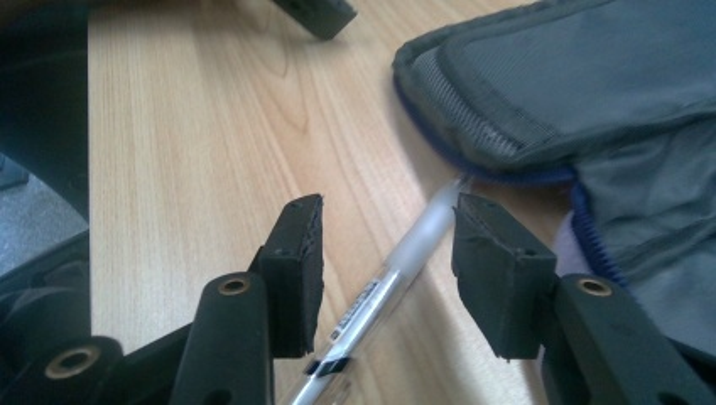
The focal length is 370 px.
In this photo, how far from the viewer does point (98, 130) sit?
0.180m

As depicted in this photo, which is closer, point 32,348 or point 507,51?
point 507,51

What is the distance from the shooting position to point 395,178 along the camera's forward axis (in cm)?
15.2

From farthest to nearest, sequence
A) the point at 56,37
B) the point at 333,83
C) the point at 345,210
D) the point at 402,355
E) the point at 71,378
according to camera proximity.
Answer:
the point at 56,37 > the point at 333,83 > the point at 345,210 > the point at 402,355 > the point at 71,378

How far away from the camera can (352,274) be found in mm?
133

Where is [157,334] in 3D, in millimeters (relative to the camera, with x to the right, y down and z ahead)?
(-70, 47, 129)

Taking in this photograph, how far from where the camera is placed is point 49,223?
96.2 centimetres

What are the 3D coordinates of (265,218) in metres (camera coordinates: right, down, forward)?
(-0.037, 0.007, 0.148)

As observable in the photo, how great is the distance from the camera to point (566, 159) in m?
0.114

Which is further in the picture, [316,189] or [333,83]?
[333,83]

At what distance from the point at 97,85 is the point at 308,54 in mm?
116

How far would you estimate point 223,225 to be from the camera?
148 mm

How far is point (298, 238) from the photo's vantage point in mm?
78

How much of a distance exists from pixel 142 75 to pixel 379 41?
0.424ft

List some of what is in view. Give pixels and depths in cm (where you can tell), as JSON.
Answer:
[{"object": "clear pen", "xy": [397, 279]}, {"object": "open grey pencil case", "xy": [583, 93], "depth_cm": 12.8}]

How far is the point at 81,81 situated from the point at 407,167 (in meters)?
0.255

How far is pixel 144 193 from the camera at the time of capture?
159 mm
